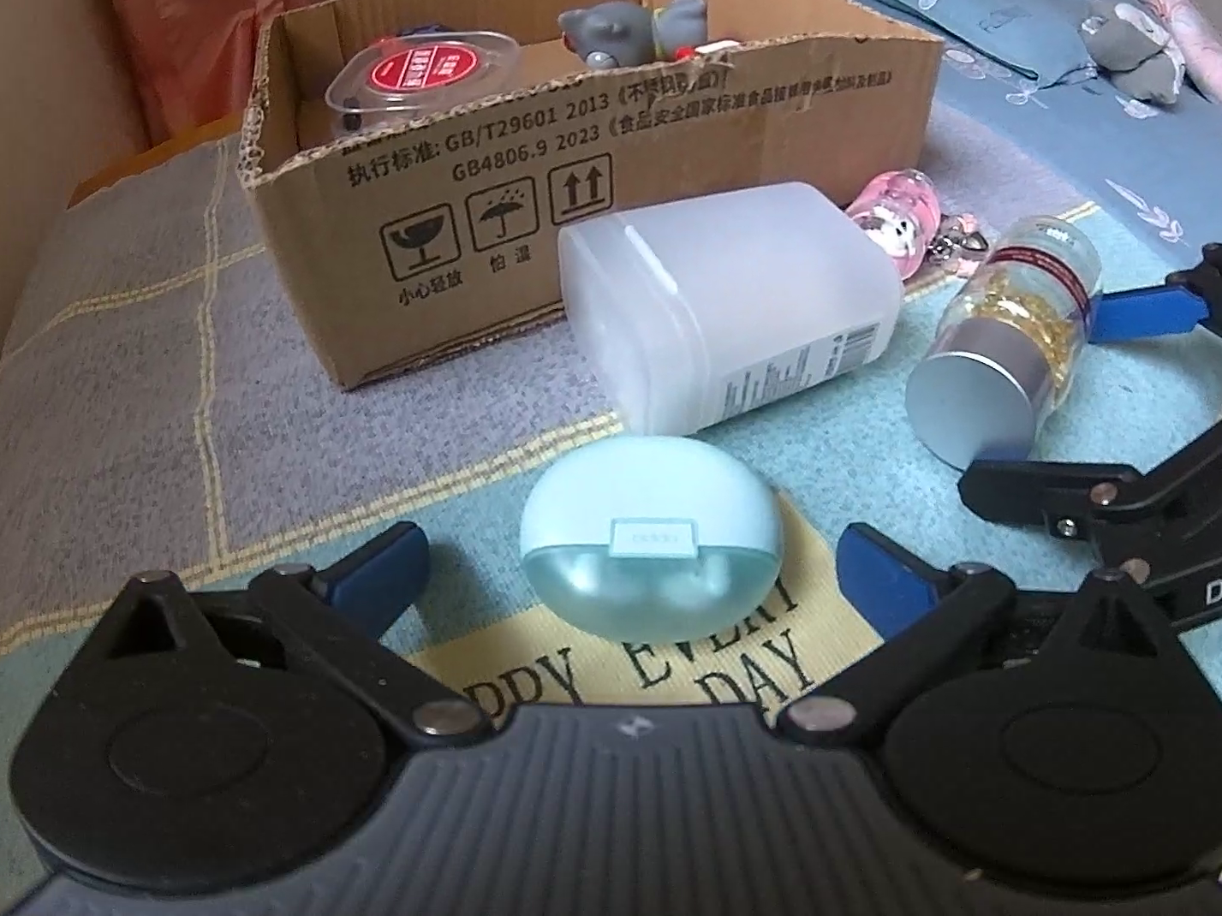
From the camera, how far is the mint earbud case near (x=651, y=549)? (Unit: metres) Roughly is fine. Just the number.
0.13
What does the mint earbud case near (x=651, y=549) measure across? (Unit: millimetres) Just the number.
58
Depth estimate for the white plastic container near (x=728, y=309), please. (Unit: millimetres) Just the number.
153
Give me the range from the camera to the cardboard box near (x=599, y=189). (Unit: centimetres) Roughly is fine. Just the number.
18
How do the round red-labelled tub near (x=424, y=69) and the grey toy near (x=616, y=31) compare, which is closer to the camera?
round red-labelled tub
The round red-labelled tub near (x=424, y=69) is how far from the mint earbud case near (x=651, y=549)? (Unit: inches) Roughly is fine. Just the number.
8
